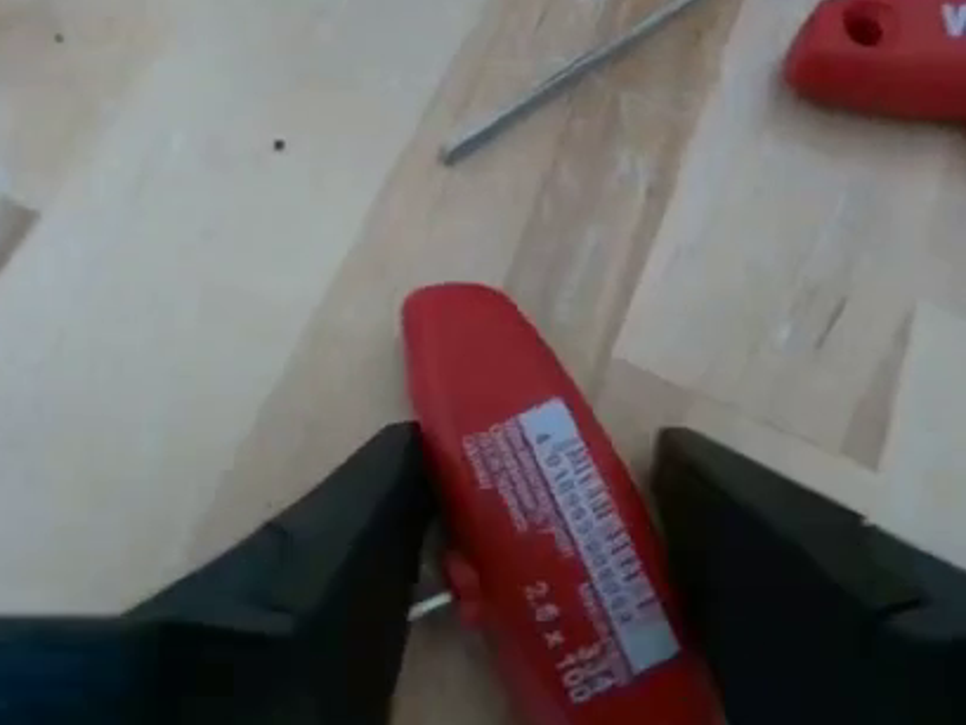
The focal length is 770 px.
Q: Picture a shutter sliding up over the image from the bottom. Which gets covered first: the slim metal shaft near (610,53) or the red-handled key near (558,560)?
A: the red-handled key
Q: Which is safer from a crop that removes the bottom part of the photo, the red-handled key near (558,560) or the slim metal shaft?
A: the slim metal shaft
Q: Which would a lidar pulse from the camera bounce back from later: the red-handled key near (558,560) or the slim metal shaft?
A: the slim metal shaft
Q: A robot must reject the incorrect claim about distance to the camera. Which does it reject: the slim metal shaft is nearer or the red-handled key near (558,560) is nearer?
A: the slim metal shaft is nearer
